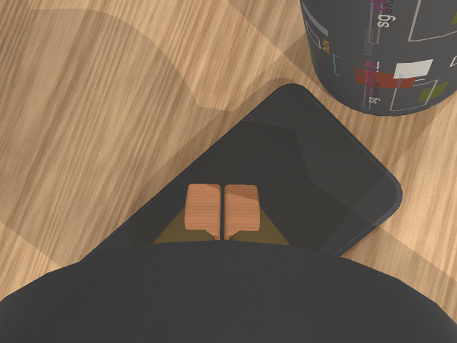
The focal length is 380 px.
1. Robot, is the phone under 1 in from your finger tips?
No.
2. quick one: wrist camera frame, up or down for the fingers to point at the surface at (167, 26)
Reply in plain English.
It has to go up to point at the surface at (167, 26).
3. How much farther forward along the tool axis is the surface at (53, 58) than the fingertips in inches? Reply in plain English.
Roughly 5 in ahead of the tips.
